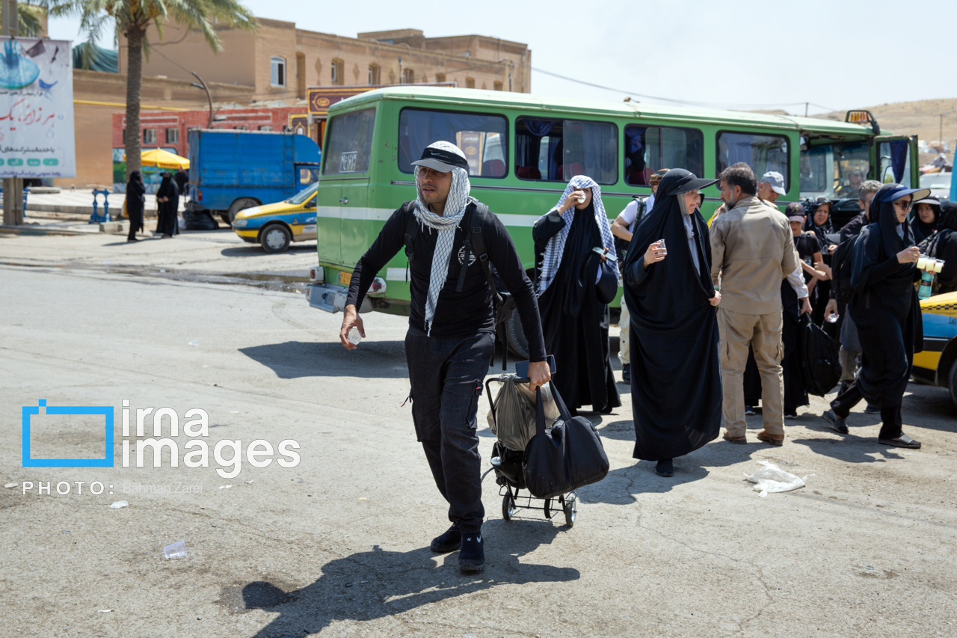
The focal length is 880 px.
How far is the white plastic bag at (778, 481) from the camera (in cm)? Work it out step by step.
Edges: (743, 474), (806, 478)
True span ≈ 36.8 cm
Apparent span = √((806 - 743)² + (478 - 474)²) = 63 px
Depth = focal length × true span / apparent span = 880 × 36.8 / 63 = 514.0 cm
